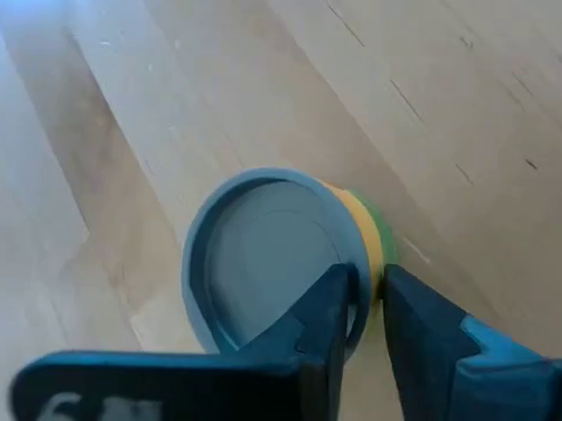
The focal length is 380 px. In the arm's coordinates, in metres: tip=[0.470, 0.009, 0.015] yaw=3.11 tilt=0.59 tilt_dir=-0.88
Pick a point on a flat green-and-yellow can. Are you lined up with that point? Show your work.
Flat green-and-yellow can: at (272, 252)
Spot straight below the gripper: (362, 280)
Gap right in the picture ≈ -0.026 m
Gap up in the picture ≈ 0.008 m
Picture right, in the arm's axes = (cos(yaw), sin(yaw)) = (cos(3.11), sin(3.11)) = (-1.000, 0.032)
Picture up, in the arm's axes = (-sin(yaw), cos(yaw)) = (-0.032, -1.000)
Move = gap right × picture right + gap up × picture up = -0.026 × (-1.000, 0.032) + 0.008 × (-0.032, -1.000) = (0.026, -0.009) m
Target = tip + move = (0.470, 0.009) + (0.026, -0.009) = (0.496, 0.000) m
Distance to move = √(0.026² + (-0.009)²) = 0.028 m
Lined up (within 0.02 m)? 0.028 ≥ 0.02, so no
